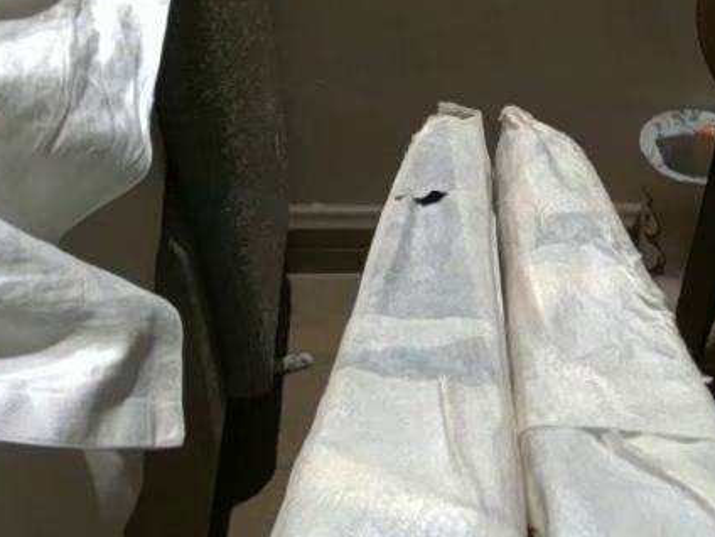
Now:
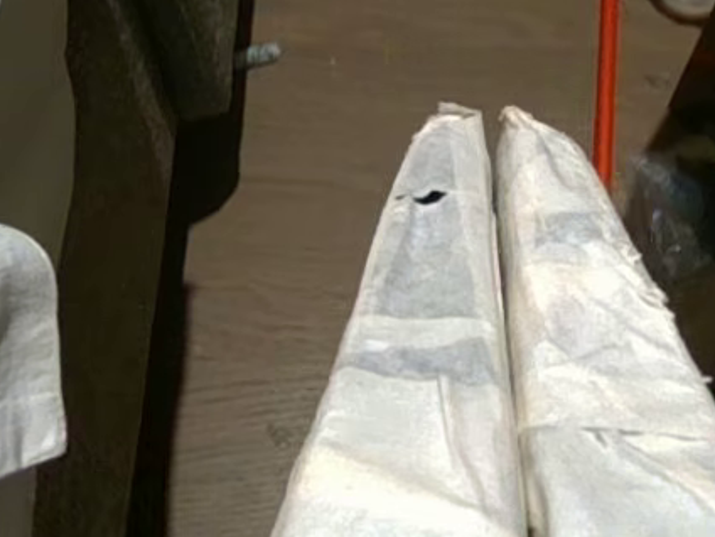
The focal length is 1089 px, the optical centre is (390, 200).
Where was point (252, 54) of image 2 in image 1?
[288, 361]
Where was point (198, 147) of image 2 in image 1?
[243, 425]
